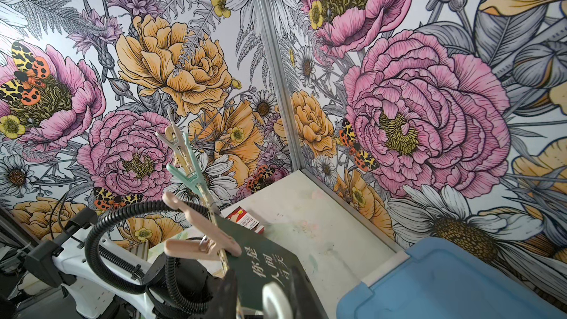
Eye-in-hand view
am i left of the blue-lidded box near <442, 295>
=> yes
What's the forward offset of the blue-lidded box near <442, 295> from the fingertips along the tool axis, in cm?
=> 13.6 cm
